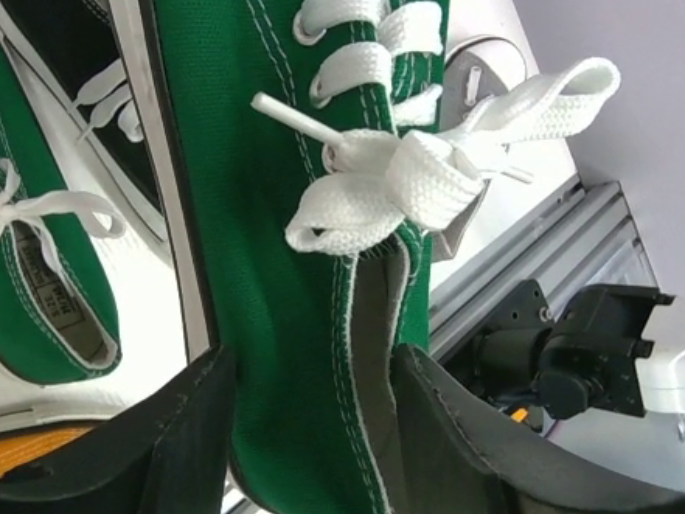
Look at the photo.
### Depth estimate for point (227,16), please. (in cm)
13.1 centimeters.

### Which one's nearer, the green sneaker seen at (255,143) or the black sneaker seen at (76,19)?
The green sneaker.

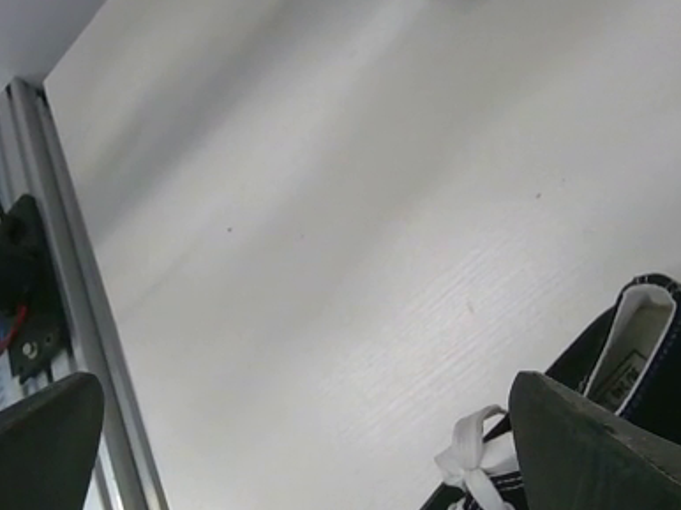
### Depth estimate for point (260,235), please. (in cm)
47.4 centimeters.

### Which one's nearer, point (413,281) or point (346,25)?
Point (413,281).

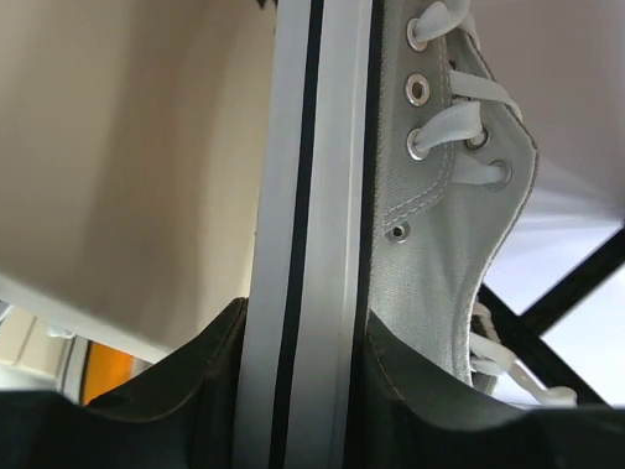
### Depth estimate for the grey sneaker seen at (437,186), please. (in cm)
14.5 centimeters.

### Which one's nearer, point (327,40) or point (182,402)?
Point (182,402).

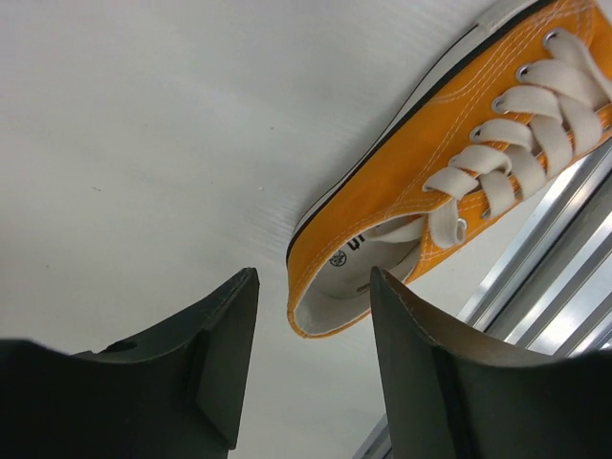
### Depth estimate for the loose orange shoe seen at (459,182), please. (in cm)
15.7 centimeters.

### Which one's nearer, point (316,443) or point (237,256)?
Point (237,256).

